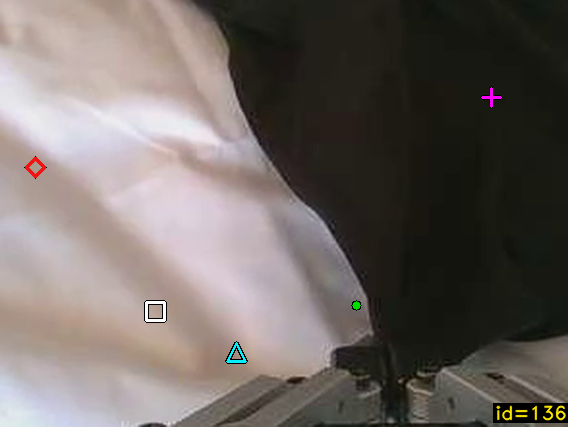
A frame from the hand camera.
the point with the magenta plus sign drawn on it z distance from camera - 16.2 inches
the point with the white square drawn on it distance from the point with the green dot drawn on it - 3.2 inches
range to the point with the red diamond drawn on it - 14.1 inches
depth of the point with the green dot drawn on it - 12.2 inches
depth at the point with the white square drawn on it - 12.1 inches
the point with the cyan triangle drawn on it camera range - 11.5 inches
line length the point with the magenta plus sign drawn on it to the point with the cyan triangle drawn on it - 8.3 inches
